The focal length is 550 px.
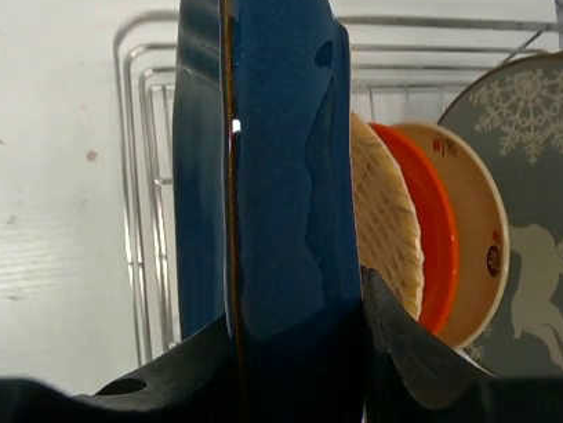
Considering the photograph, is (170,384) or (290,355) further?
(290,355)

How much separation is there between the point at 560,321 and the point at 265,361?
0.285 meters

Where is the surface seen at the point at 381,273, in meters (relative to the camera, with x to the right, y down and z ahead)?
(0.048, 0.029, 0.256)

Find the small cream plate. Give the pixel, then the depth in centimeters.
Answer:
(469, 216), 31.6 centimeters

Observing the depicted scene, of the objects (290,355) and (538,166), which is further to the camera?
(538,166)

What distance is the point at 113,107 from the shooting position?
38.6cm

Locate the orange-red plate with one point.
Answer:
[428, 230]

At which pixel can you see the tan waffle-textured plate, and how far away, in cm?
(387, 216), 25.5 cm

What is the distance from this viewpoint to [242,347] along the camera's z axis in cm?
9.3

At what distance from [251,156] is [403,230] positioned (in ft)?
0.516

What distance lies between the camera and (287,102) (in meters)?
0.107

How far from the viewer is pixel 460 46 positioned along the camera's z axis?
449mm

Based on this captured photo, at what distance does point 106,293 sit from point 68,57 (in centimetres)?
16.1

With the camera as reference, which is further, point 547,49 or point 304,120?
point 547,49

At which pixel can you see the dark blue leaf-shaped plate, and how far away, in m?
(262,147), 0.105 m

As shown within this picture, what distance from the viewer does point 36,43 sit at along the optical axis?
377mm

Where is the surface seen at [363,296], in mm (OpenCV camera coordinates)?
(18, 18, 117)

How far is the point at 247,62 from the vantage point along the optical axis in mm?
104

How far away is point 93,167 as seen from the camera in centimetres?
38.1

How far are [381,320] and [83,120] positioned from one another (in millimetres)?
328

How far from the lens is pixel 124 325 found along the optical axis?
38.0cm
